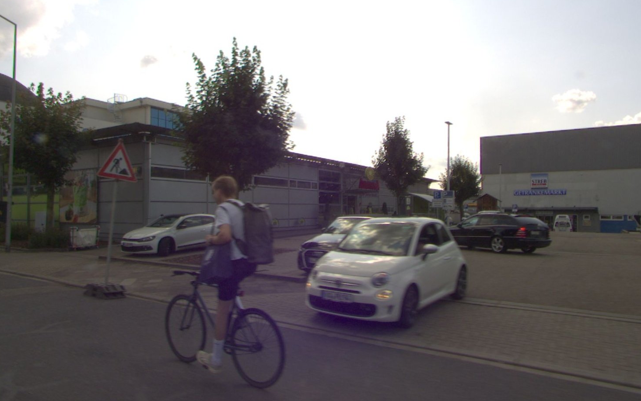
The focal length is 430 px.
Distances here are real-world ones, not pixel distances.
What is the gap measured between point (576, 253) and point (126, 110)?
57221 mm

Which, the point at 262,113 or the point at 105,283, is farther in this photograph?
the point at 262,113

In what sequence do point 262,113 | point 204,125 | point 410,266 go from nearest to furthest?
point 410,266
point 204,125
point 262,113

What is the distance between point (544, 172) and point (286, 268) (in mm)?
61674

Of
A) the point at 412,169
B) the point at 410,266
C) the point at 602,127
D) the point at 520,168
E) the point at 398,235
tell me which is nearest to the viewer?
the point at 410,266

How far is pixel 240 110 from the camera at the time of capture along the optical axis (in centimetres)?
1329

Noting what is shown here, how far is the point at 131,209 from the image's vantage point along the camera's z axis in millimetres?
20406

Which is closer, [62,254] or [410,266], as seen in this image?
[410,266]

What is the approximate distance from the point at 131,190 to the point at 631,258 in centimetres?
2079

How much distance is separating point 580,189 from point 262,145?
54.7m

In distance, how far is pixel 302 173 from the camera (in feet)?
101

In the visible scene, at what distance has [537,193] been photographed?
58.0m

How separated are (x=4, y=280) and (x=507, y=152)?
6055 centimetres

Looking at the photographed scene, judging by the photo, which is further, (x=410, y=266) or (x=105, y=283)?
(x=105, y=283)

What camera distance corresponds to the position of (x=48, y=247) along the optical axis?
16387mm

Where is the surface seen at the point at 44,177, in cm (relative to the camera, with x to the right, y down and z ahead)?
(-1170, -95, 1782)

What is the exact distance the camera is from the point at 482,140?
6162cm

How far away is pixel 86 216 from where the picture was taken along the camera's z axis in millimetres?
22274

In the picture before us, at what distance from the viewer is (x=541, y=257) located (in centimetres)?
1504

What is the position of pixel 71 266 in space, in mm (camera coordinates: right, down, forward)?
(-7070, 1806, 11971)

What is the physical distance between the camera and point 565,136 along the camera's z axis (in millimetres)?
56355

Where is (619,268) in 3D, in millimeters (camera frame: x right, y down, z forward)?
(7893, 1735, 11636)

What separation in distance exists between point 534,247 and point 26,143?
65.1 ft
